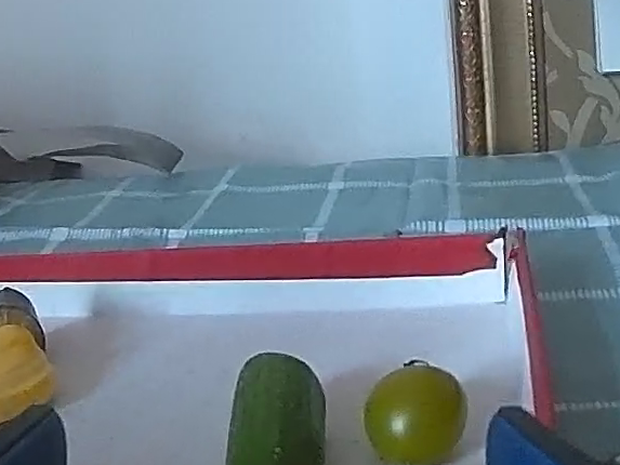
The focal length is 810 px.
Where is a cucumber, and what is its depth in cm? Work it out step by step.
Position in the image: (278, 397)
Edge pixels: (229, 422), (324, 424)
Apparent size = √((324 − 229)² + (424 − 422)²) = 95 px
Real size ≈ 3.2 cm
Depth = focal length × real size / apparent size = 810 × 3.2 / 95 = 27.3 cm
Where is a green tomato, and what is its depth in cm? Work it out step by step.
Position in the image: (417, 412)
Edge pixels: (364, 414), (465, 414)
Apparent size = 465 − 364 = 101 px
Real size ≈ 3.4 cm
Depth = focal length × real size / apparent size = 810 × 3.4 / 101 = 27.3 cm
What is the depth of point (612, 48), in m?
0.679
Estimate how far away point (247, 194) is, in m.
0.620
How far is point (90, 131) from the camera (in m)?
0.721
